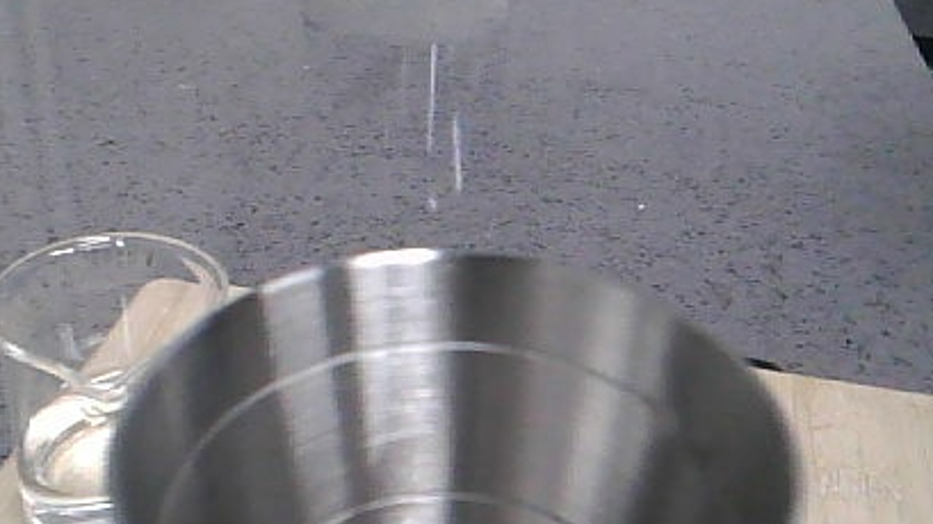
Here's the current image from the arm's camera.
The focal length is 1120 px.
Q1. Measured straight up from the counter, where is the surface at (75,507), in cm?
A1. 3.0

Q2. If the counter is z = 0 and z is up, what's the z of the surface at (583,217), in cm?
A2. 0.0

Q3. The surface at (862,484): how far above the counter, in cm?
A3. 2.0

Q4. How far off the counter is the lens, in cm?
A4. 21.9

